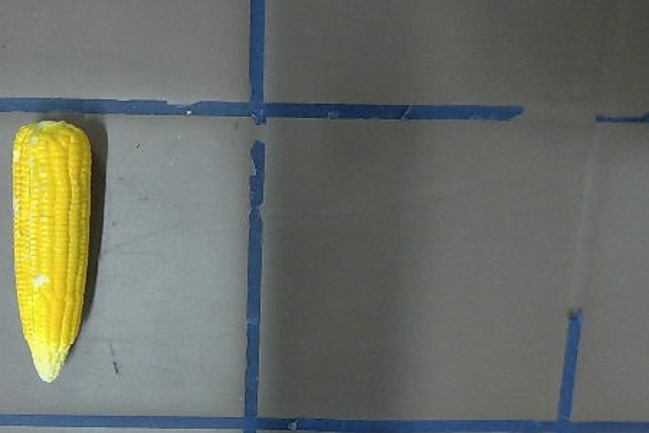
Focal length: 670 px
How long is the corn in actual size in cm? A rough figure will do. 18 cm
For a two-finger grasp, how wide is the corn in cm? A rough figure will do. 5 cm
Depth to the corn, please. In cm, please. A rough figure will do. 42 cm
